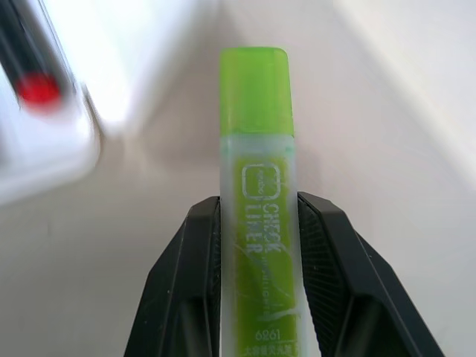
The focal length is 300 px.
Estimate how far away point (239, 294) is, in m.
0.08
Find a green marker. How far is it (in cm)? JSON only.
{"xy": [262, 274], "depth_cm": 8.1}
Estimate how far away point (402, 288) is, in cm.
6.1
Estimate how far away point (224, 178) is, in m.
0.09
